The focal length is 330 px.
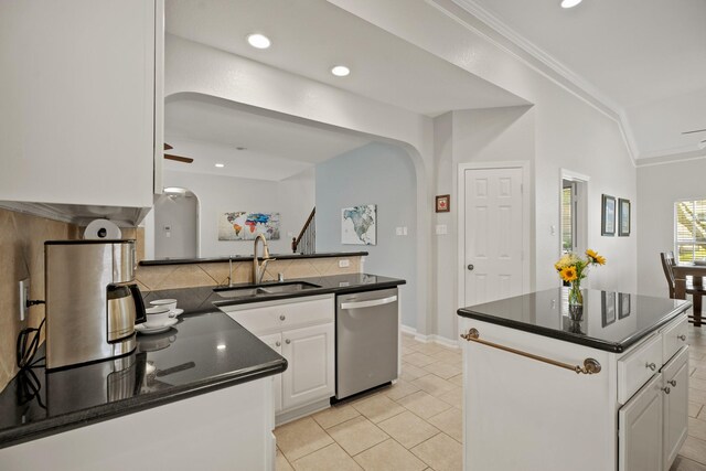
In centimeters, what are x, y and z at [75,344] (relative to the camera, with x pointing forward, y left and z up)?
(97, 81, -32)

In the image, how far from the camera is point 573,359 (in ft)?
4.16

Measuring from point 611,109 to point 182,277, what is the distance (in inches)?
235

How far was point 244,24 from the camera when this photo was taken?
2.20 meters

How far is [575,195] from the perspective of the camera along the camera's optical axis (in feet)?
15.1

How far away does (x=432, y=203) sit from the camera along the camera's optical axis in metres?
4.02

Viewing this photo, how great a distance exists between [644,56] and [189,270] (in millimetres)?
4877

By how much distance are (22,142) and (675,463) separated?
3107 mm

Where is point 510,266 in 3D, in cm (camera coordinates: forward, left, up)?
(361, -171, -34)

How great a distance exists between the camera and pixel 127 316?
108 cm

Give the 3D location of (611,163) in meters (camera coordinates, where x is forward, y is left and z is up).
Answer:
(5.06, -3.94, 1.09)

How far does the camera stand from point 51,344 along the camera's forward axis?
3.06 feet

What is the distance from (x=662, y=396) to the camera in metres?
1.48

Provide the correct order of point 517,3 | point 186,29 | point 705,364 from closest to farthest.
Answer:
point 186,29, point 517,3, point 705,364

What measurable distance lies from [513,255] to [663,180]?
14.1 ft

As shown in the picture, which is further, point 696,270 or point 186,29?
point 696,270

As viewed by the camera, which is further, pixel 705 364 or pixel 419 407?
pixel 705 364

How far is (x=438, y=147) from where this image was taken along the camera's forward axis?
4.00 meters

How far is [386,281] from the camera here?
2.67m

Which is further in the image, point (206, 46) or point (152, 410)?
point (206, 46)

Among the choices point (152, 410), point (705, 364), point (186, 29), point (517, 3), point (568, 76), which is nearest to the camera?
point (152, 410)

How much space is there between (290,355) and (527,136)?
3.21 m

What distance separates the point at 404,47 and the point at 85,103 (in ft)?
7.21
